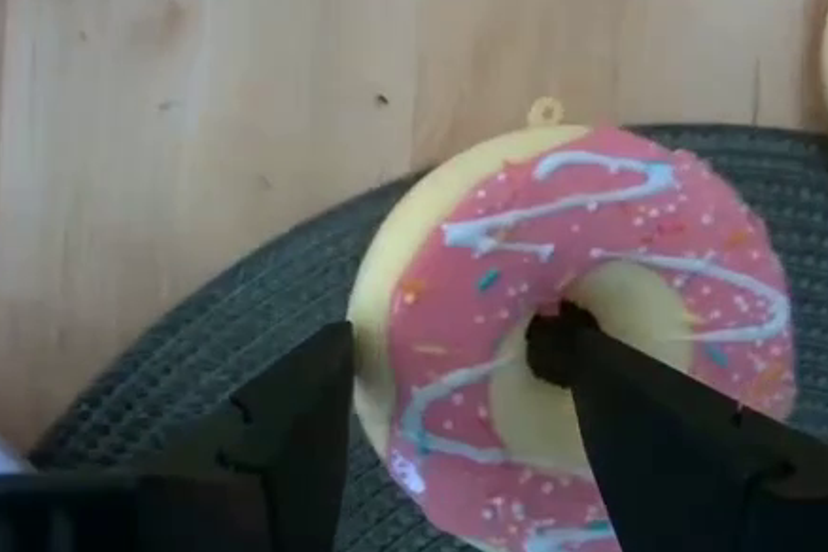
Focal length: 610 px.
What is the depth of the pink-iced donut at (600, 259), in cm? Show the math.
Physical size: about 7.9 cm
Opposite edges: (404, 489), (724, 180)
Apparent size = sqrt((724 - 404)^2 + (489 - 180)^2) = 445 px
Depth = focal length * physical size / apparent size = 610 * 7.9 / 445 = 10.8 cm
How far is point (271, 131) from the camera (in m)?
0.134
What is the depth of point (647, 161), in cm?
10.7
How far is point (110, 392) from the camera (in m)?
0.129
